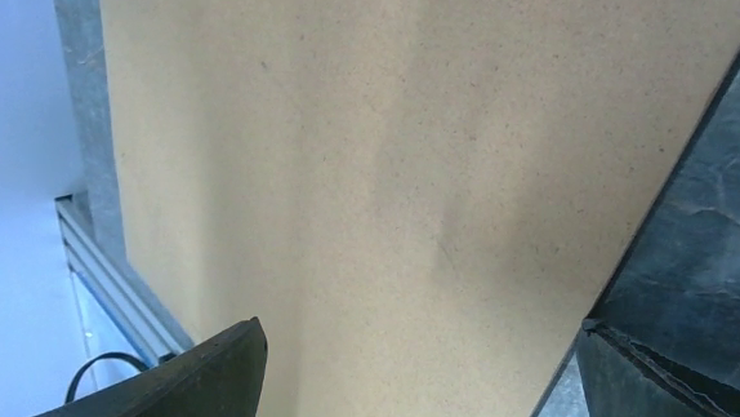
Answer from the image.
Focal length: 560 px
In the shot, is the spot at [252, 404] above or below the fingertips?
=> Below.
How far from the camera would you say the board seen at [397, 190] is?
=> About 18.7 cm.
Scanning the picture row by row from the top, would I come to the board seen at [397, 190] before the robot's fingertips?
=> Yes.
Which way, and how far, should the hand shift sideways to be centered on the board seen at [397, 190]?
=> Left by 0.8 cm.
